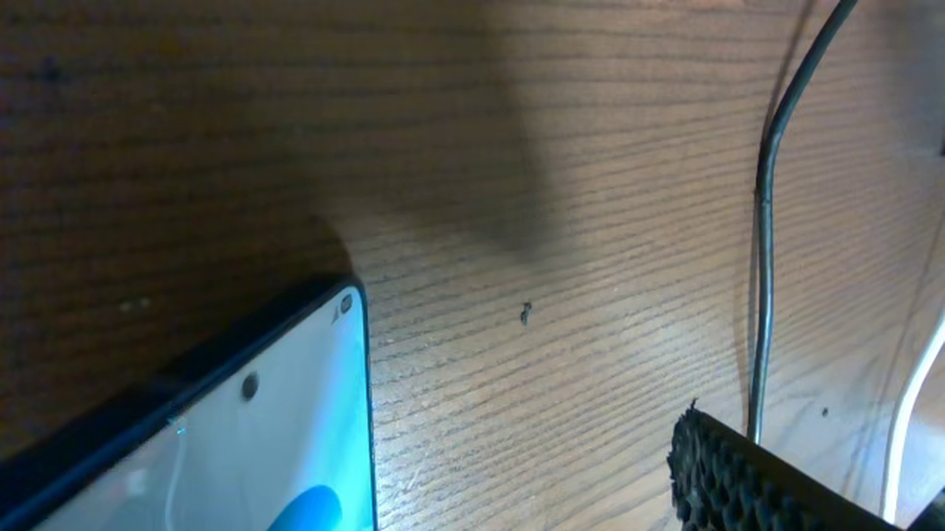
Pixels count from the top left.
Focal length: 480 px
**Question:** Is the phone right of the gripper or left of it?
**Answer:** left

